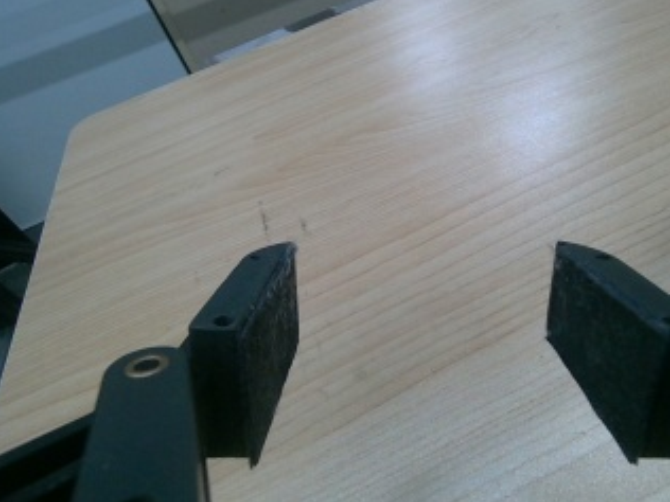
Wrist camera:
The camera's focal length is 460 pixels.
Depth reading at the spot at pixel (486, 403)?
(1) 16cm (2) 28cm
1
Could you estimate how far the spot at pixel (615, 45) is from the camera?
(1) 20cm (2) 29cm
2
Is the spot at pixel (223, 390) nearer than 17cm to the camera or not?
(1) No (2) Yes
2
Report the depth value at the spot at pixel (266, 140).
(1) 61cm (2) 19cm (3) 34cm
3
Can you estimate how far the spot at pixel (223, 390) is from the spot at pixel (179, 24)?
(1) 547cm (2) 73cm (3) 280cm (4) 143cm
4
